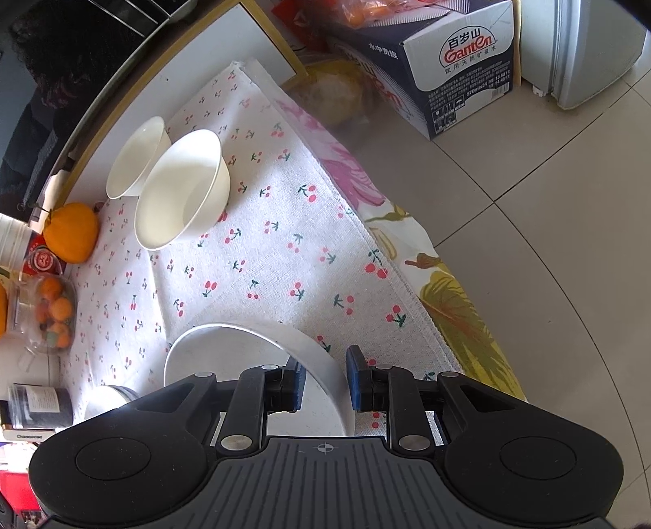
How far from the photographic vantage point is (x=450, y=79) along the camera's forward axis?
39.2cm

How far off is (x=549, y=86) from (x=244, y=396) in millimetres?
688

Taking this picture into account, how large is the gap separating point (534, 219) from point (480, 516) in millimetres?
515

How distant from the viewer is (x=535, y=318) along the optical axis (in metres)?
0.386

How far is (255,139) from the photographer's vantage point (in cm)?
25.1

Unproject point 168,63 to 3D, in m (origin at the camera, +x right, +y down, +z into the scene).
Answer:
(-0.215, -0.296, 0.293)

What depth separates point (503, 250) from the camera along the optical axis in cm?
42.9

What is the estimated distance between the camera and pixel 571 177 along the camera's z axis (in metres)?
0.389

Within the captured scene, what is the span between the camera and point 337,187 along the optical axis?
205mm

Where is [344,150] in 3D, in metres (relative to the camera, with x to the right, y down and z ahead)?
(0.015, -0.106, 0.233)

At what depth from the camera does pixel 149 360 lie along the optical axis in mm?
255

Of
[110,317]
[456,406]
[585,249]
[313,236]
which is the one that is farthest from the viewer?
[585,249]

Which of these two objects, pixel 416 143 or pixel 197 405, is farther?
pixel 416 143

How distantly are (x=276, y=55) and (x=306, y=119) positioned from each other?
0.748 ft

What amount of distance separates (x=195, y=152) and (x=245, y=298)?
15.6cm

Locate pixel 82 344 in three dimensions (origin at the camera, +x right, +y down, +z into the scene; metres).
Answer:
(-0.352, 0.093, 0.328)

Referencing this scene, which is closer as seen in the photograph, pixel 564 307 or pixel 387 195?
pixel 564 307

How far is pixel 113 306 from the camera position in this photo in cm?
30.7

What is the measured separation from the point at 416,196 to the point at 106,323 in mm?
525

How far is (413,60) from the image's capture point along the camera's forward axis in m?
0.340

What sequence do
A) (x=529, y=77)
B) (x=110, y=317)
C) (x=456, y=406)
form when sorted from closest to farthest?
1. (x=456, y=406)
2. (x=110, y=317)
3. (x=529, y=77)

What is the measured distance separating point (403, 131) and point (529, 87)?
31.9 centimetres

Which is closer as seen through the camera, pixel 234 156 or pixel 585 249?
pixel 234 156
